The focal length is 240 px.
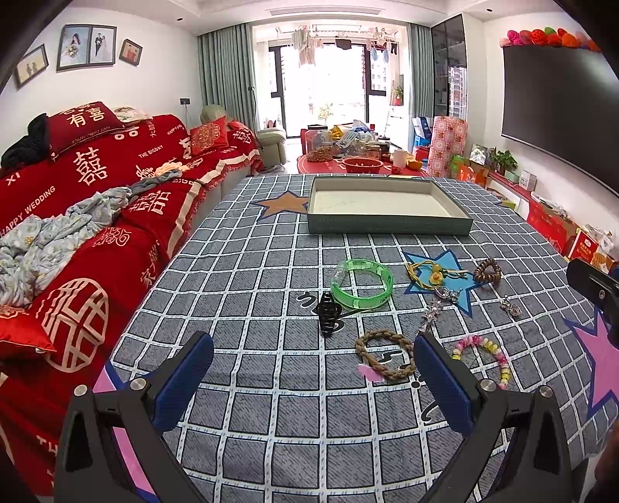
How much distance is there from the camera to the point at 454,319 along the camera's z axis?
0.226m

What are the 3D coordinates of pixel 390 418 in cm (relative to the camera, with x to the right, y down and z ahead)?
(6.1, 12.1, 15.2)

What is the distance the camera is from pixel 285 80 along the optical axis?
3.619 metres

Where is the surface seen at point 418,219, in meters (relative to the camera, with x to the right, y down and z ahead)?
(0.169, -0.072, 0.350)

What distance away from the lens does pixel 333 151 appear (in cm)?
137.7

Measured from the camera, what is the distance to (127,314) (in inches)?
24.61

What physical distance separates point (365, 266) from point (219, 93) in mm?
3670

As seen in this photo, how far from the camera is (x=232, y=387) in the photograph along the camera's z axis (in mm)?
181

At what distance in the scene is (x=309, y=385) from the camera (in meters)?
0.183

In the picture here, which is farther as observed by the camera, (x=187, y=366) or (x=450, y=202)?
(x=450, y=202)

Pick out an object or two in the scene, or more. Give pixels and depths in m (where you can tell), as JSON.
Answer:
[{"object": "braided bracelet", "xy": [385, 356]}, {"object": "checked desk", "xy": [271, 426], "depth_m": 0.153}, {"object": "shallow grey tray", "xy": [389, 224], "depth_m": 0.362}]

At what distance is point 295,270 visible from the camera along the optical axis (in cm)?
31.0

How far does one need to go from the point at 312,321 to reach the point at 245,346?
73 millimetres

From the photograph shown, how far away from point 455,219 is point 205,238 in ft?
1.427

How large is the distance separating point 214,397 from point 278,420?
60mm

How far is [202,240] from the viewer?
0.391 meters

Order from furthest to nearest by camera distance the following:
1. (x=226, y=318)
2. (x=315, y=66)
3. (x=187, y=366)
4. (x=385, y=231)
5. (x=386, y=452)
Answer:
(x=315, y=66)
(x=385, y=231)
(x=226, y=318)
(x=386, y=452)
(x=187, y=366)

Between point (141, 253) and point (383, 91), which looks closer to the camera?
point (141, 253)
